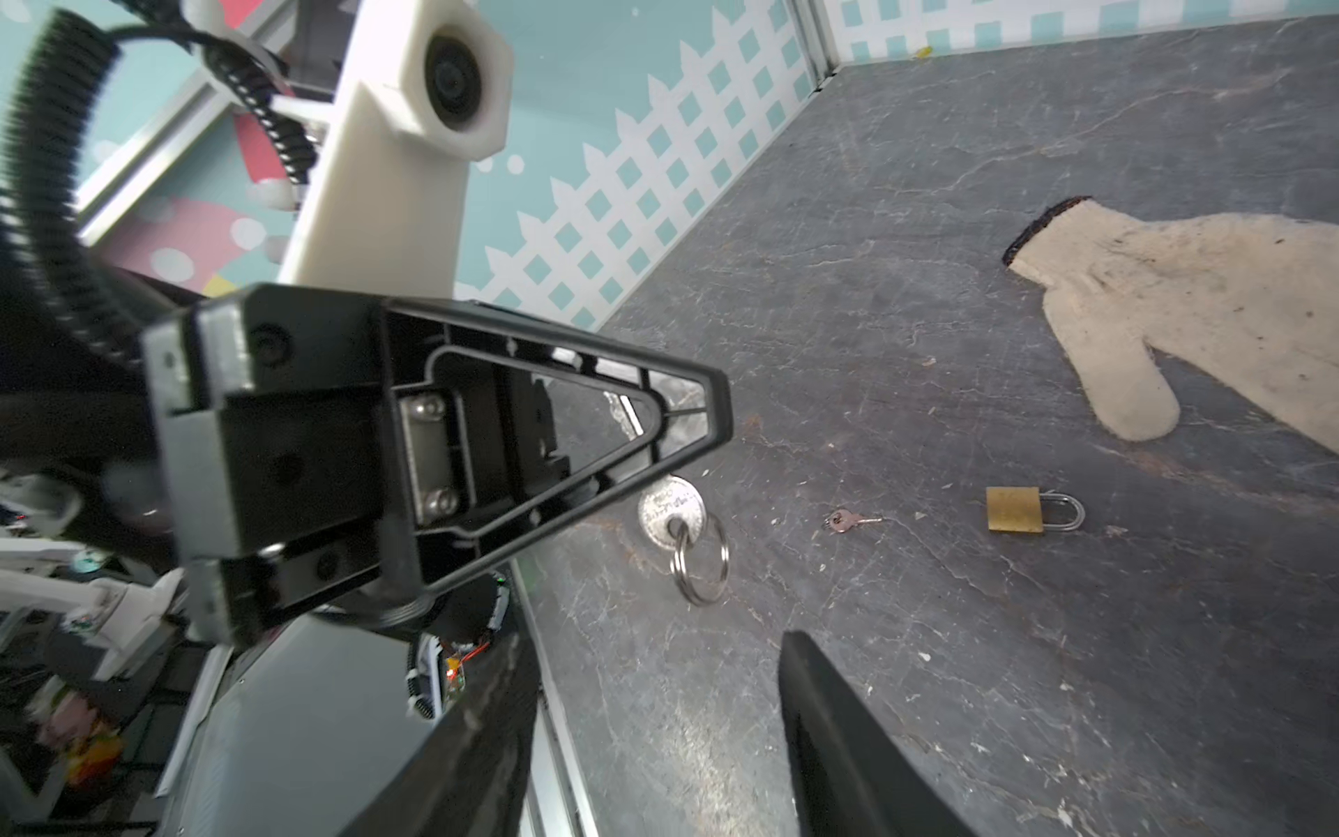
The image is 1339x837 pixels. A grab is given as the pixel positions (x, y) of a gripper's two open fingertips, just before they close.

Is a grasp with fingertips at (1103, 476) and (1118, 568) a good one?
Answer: No

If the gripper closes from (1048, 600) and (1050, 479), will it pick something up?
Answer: No

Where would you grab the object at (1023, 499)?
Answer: [[1031, 475], [1038, 559]]

